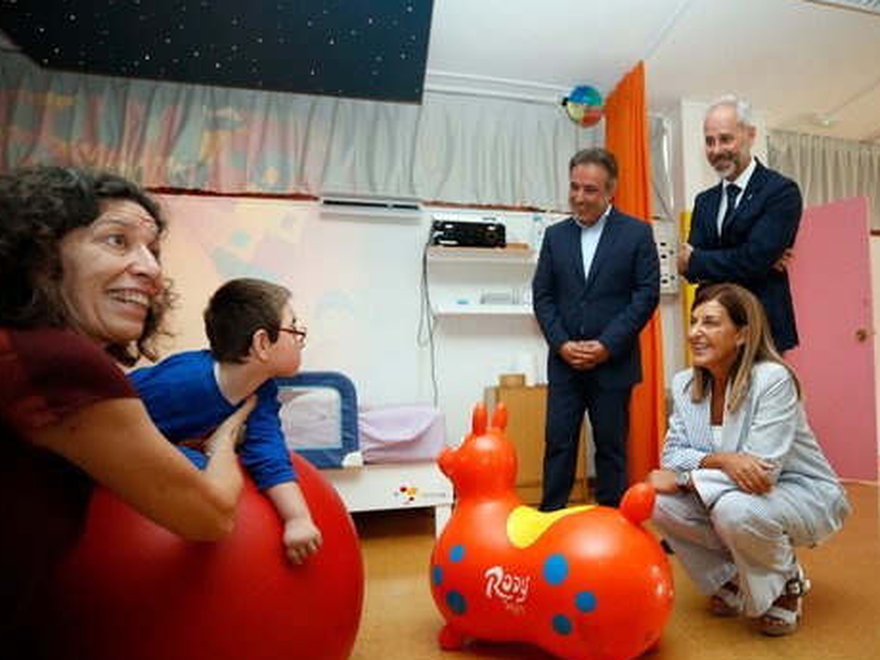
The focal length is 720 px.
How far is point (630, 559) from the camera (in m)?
1.582
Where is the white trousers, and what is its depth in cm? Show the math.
Pixel: (741, 540)
Edge pixels: (657, 527), (827, 536)
Size in pixels = sqrt((827 - 657)**2 + (536 - 527)**2) = 170 px
True size ~ 44.0 cm
Distance from the camera = focal length * true size / size in pixels = 720 * 44.0 / 170 = 186.4 cm
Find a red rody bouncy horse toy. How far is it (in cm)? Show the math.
Pixel: (546, 567)
Edge pixels: (439, 463), (657, 643)
Size in pixels = sqrt((657 - 439)**2 + (643 - 463)**2) = 283 px
True size ~ 64.9 cm
Distance from the camera = focal length * true size / size in pixels = 720 * 64.9 / 283 = 165.1 cm
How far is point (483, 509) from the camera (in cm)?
181.1
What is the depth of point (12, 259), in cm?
102.5
